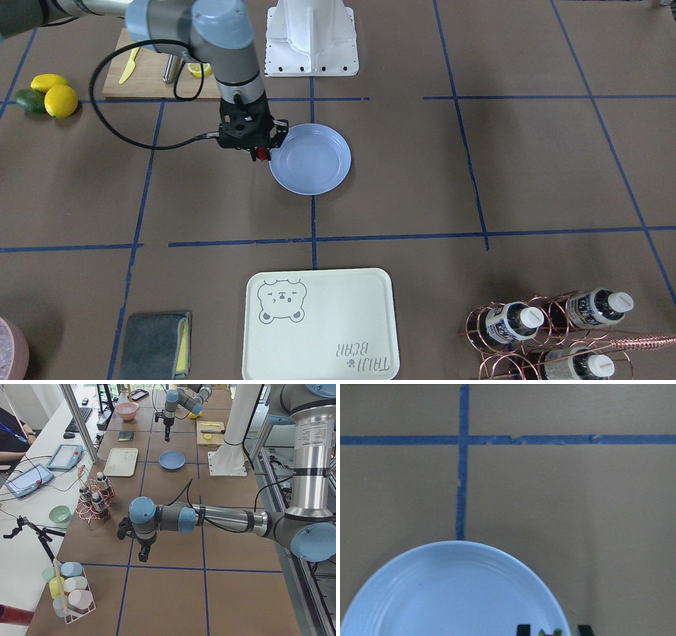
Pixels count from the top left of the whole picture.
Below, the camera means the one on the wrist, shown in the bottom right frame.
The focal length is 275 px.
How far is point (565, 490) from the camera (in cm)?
26.8
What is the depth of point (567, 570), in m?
0.258
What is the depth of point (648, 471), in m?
0.268
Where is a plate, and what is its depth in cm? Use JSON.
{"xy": [453, 594], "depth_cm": 25.6}
